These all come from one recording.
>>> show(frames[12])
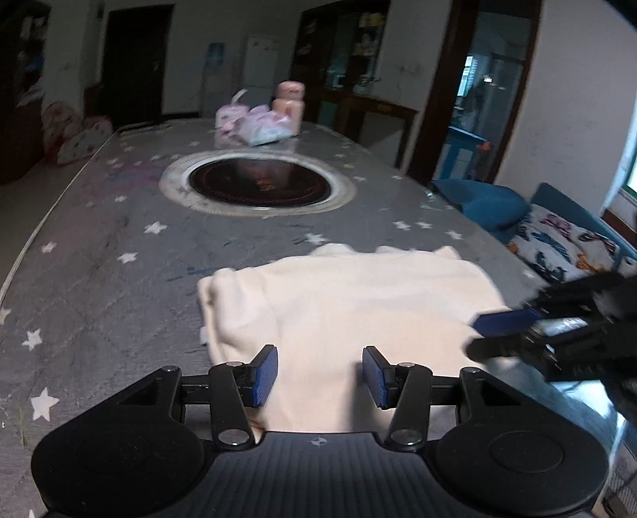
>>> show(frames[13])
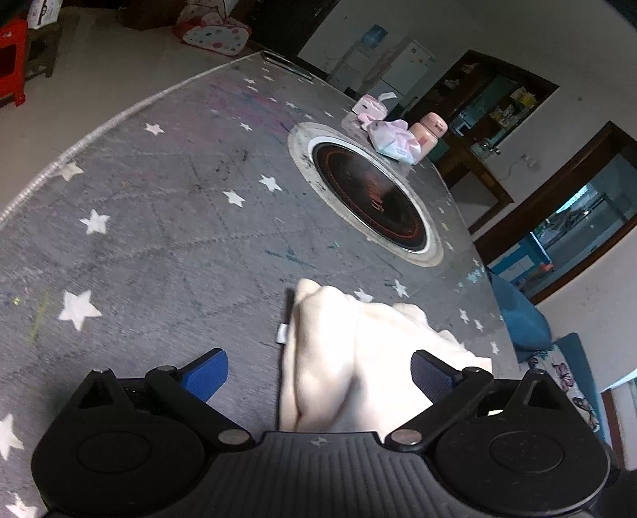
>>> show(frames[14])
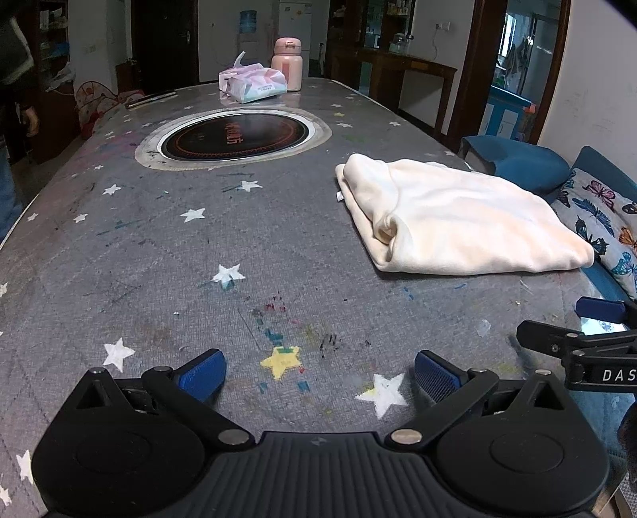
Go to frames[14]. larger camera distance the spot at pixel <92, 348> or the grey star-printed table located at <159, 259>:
the grey star-printed table located at <159, 259>
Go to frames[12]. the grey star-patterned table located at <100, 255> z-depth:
0.238m
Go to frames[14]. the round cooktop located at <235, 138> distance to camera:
0.404m
